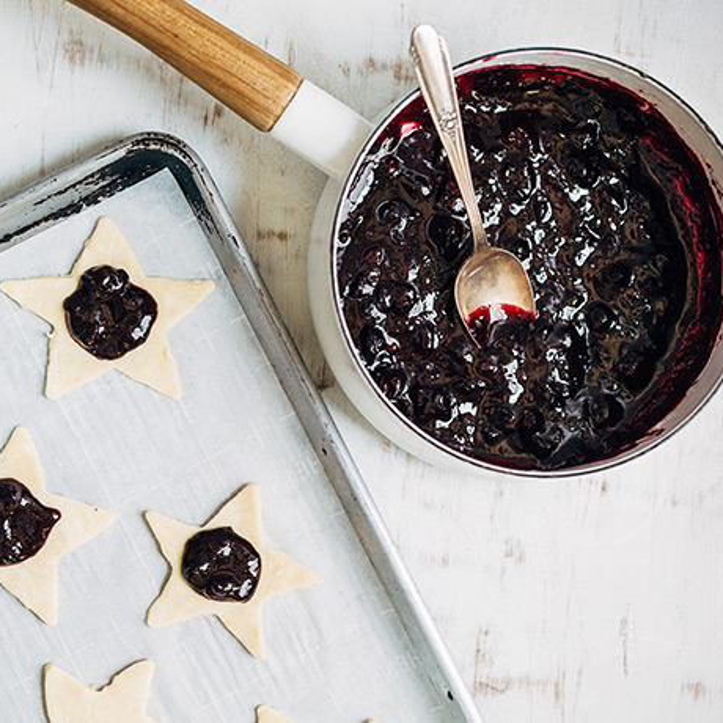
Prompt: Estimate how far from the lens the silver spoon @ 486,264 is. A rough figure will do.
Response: Close to 58 centimetres.

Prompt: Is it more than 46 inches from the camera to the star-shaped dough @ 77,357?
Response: no

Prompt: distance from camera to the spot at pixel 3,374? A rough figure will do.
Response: 65 centimetres from the camera.

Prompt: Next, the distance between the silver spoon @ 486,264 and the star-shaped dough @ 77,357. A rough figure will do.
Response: Roughly 21 centimetres in a straight line.

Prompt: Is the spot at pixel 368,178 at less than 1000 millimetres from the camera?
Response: yes

